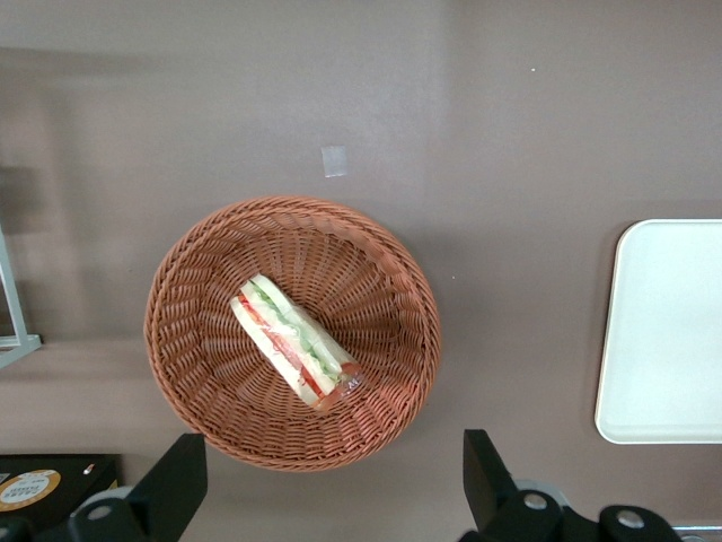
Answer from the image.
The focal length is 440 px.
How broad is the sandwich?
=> 2.1 inches.
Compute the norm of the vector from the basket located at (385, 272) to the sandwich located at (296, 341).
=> 4.7 inches.
